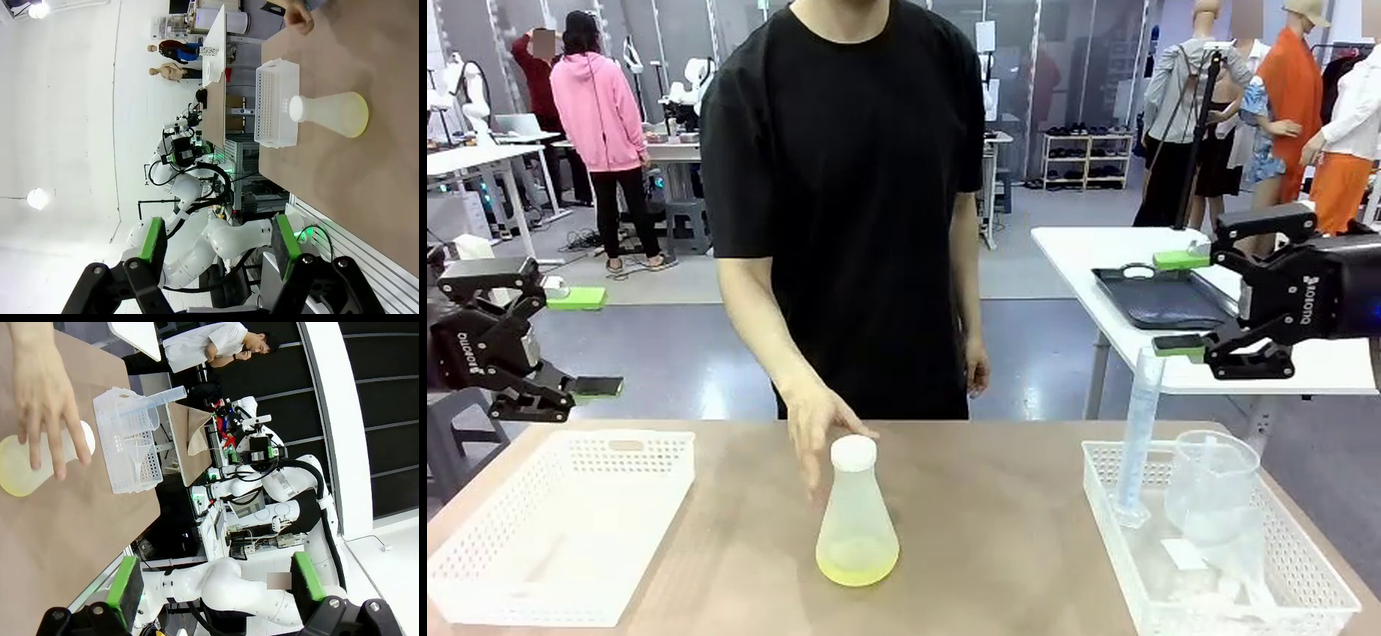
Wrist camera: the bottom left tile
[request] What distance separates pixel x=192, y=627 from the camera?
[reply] 312.0 cm
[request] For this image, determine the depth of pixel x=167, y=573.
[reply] 83.5 cm
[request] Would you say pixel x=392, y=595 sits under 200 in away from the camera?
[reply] yes
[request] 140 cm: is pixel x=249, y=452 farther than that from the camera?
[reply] no
